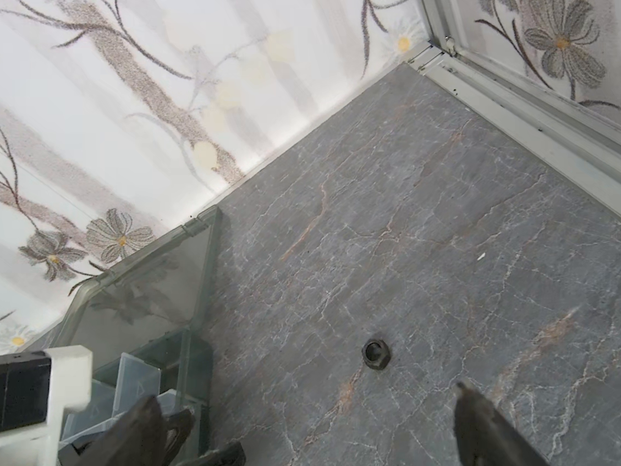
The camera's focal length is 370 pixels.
How far does the point at column 43, row 75 sit from the point at column 313, row 267, in cm?
41.3 cm
How far from the camera would you say the point at column 313, row 267 is, in cm?
41.3 cm
Say the depth of the point at column 43, row 75. Measure in cm.
46.0 cm
camera to the point at column 388, row 459 distance pls
Measure in cm.
28.5 cm
Depth ordering question: the point at column 183, row 68 in front of the point at column 278, row 118 relative to the camera? (yes/no)
yes
Say how far the point at column 183, row 68 is from the point at column 278, row 118. Measure in cm.
15.3 cm
For this image, determine the depth of the point at column 484, row 5. Measure in cm.
43.6 cm
